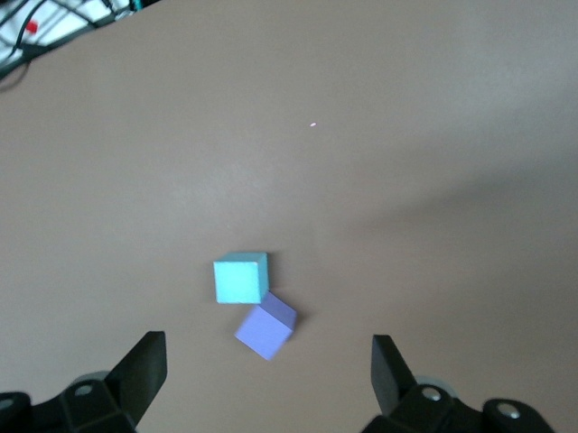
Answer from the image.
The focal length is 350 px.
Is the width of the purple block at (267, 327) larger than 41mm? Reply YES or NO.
YES
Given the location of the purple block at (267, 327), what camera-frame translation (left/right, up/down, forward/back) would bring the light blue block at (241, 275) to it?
right by 36mm, down by 72mm and forward by 4mm
